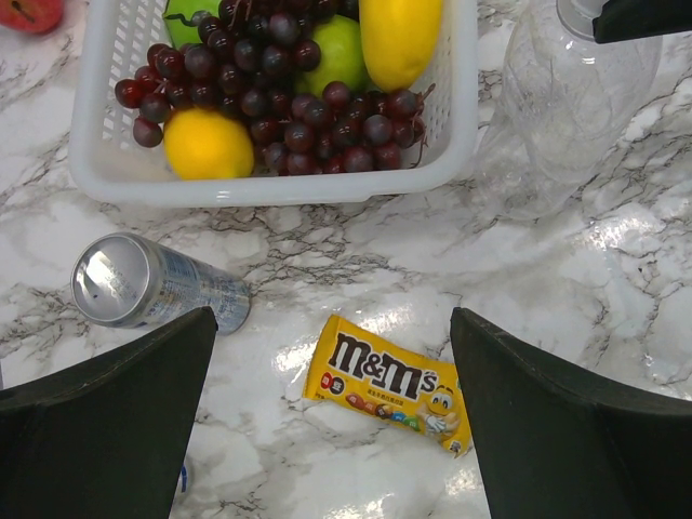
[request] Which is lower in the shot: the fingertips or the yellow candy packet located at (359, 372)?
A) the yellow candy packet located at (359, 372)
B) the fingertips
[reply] A
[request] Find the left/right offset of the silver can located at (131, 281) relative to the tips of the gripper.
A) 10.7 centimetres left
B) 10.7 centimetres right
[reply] A
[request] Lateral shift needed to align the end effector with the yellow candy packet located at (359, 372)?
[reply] 1.4 centimetres right
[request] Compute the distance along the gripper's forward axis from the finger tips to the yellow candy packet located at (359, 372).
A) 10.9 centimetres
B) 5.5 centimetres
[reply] B
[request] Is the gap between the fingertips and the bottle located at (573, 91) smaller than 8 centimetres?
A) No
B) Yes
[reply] A
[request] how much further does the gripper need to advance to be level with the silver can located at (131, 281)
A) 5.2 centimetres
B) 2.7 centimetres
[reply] A
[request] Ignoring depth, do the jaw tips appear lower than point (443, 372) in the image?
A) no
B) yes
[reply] A
